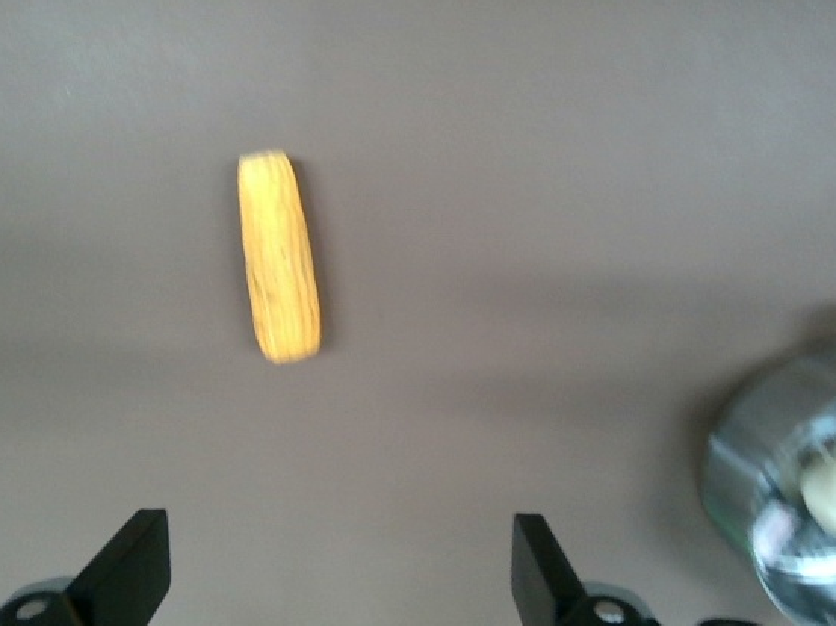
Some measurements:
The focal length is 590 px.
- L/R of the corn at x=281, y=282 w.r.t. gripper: left
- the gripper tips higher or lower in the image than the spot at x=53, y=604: higher
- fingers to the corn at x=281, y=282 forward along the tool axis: 27.5cm
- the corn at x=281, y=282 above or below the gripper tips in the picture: above
